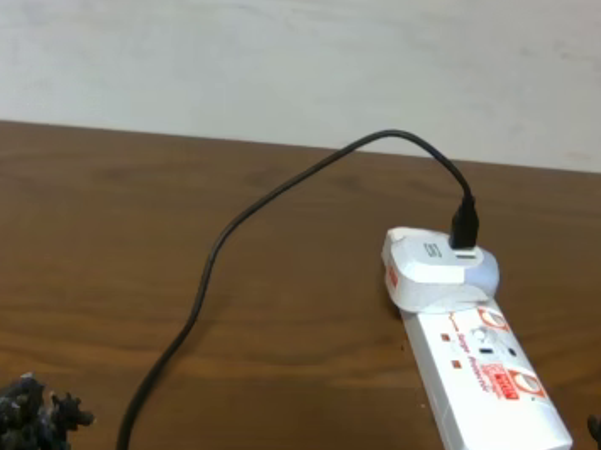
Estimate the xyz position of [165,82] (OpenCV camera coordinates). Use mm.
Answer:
(-142, -151, 585)

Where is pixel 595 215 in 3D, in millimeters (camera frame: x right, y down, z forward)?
(297, -9, 543)

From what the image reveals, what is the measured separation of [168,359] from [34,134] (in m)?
0.364

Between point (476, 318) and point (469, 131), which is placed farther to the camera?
point (469, 131)

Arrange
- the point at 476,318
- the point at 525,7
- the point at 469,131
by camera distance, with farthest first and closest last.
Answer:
the point at 469,131, the point at 525,7, the point at 476,318

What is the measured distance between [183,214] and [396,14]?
29.8 centimetres

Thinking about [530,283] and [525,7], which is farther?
[525,7]

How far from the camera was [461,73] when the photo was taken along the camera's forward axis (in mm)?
592

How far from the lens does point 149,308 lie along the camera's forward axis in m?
0.363

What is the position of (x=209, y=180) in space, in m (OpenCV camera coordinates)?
(-0.087, -0.043, 0.529)

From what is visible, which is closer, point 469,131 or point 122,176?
point 122,176

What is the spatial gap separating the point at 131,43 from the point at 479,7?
1.172ft

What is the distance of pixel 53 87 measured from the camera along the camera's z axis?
0.583 metres

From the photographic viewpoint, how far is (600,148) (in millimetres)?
644

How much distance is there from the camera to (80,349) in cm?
32.7

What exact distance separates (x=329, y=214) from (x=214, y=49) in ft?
0.721

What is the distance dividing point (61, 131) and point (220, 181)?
0.656 ft

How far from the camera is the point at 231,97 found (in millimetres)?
596

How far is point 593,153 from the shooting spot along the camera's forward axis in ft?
2.122

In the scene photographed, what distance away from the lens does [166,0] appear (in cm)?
54.4

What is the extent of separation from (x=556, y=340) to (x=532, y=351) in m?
0.024

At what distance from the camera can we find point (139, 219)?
1.498 feet

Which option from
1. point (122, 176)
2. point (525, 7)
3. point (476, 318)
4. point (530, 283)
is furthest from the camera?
point (525, 7)
